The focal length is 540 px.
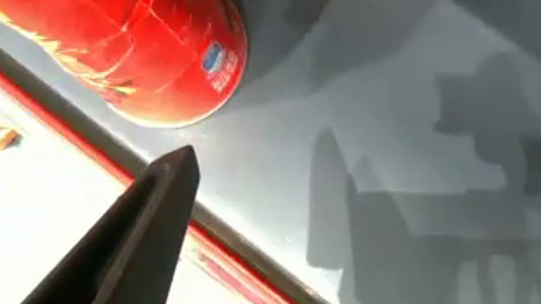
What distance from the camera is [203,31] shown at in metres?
0.21

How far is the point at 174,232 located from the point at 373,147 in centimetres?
14.3

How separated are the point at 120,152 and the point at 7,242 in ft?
3.67

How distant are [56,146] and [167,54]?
107 mm

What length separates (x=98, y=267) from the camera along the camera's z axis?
3.80 inches

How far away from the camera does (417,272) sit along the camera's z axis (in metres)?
0.23

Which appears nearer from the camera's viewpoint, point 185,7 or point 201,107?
point 185,7

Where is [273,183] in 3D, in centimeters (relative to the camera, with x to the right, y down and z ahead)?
(0.2, 1.4, 24.5)

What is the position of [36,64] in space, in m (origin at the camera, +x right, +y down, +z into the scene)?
(-0.105, -0.040, 0.274)

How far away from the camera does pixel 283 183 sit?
244 mm

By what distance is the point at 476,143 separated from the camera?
234 mm

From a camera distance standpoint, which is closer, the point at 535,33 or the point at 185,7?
the point at 185,7

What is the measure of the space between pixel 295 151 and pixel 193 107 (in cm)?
4.8

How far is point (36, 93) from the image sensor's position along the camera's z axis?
27.6 centimetres

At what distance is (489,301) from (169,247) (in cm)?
16.1

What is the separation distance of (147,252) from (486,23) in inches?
8.09

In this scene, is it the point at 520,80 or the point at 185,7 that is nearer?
the point at 185,7

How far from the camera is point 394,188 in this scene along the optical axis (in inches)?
9.27

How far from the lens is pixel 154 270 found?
10.5 centimetres

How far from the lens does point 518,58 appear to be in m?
0.24

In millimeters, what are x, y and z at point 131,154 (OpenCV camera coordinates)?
(-62, 2, 261)
